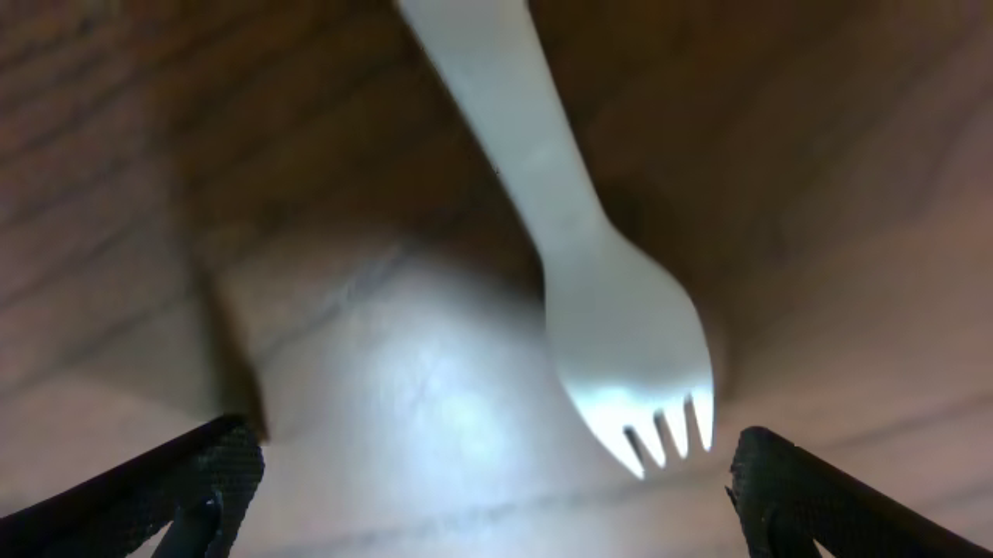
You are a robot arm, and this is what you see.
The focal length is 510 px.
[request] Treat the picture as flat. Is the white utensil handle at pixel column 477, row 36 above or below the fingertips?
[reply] Above.
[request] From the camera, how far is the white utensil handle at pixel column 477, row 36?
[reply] ~7.7cm.
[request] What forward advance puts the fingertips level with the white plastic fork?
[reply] ~1.3cm.
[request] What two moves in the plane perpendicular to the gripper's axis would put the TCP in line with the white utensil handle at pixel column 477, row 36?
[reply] Left 0.2cm and up 7.3cm.
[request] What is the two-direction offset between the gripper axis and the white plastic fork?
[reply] Right 2.6cm and up 2.1cm.
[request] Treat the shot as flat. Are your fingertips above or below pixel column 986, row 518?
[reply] Above.
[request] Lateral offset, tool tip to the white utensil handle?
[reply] Left 0.2cm.
